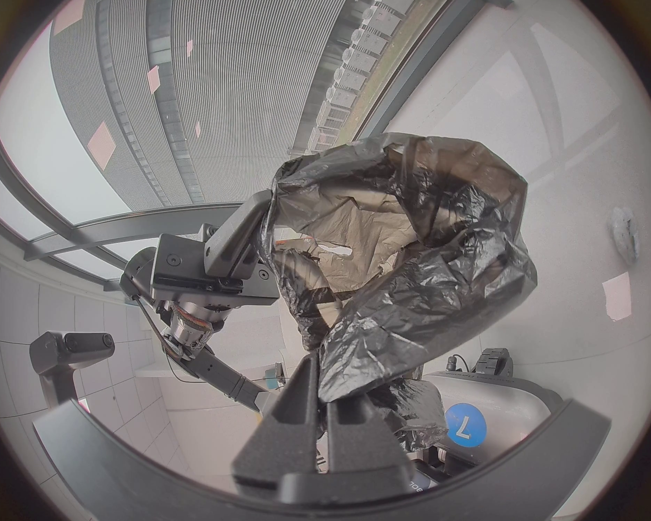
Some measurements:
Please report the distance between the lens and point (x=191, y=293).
103mm
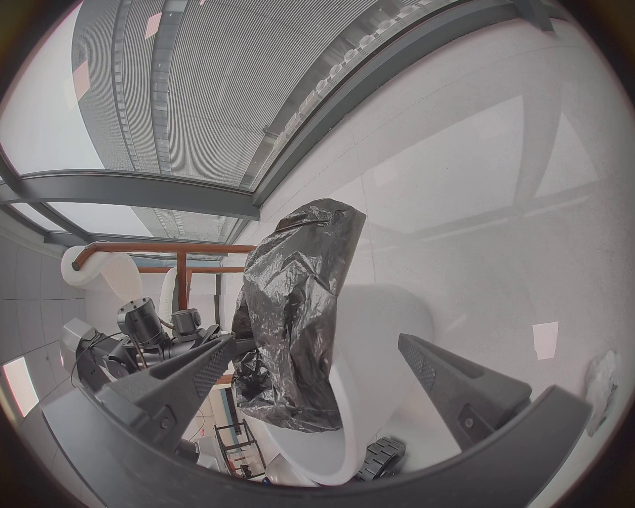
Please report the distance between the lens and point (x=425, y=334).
249mm
